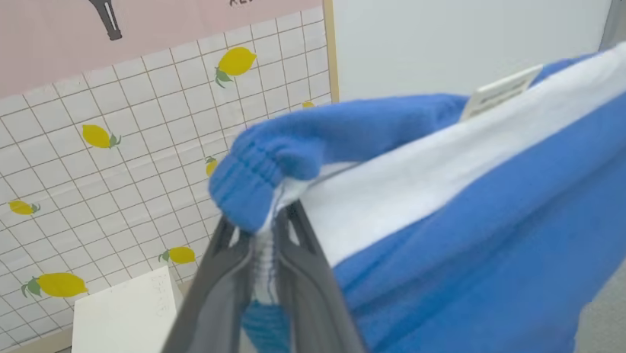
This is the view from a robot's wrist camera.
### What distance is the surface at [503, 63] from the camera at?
around 132.8 cm

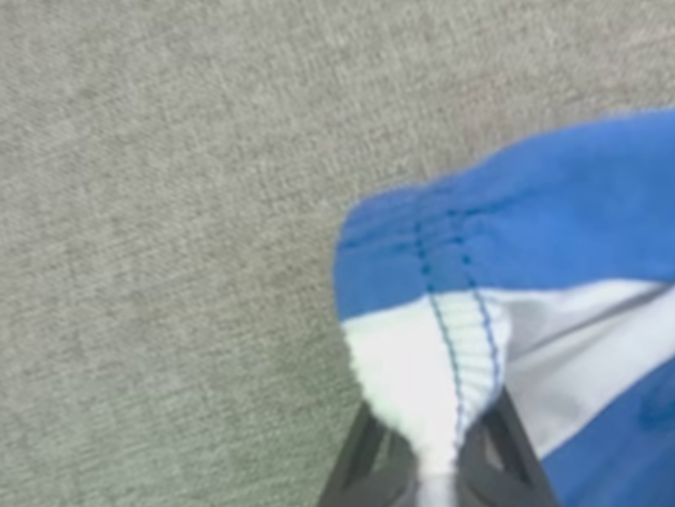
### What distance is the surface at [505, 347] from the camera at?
around 9.9 cm

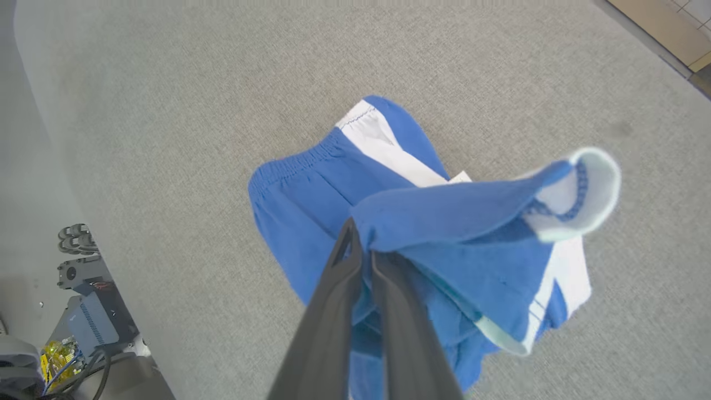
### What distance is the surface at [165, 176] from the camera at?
around 23.8 cm

